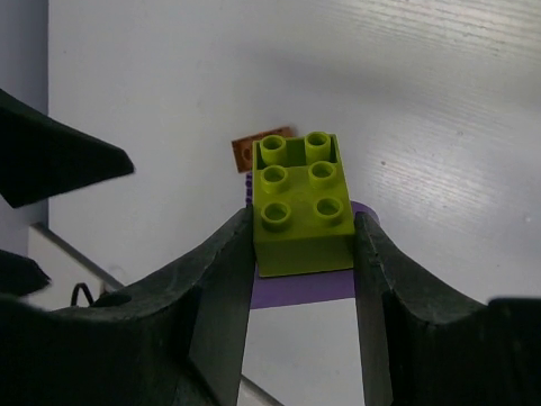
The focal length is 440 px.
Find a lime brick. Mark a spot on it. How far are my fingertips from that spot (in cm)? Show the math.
Where the fingertips would meet: at (305, 220), depth: about 14.9 cm
Lime brick: at (304, 229), depth: about 13.6 cm
Forward = object depth - fingertip depth = 13.6 - 14.9 = -1.3 cm
Right of the fingertips: about 0.0 cm
Down from the fingertips: about 0.1 cm
Distance = sqrt(forward^2 + right^2 + down^2) = sqrt((-1.3)^2 + 0.0^2 + 0.1^2) = 1.3 cm
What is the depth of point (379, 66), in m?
0.326
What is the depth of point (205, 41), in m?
0.418
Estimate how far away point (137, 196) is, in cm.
52.1
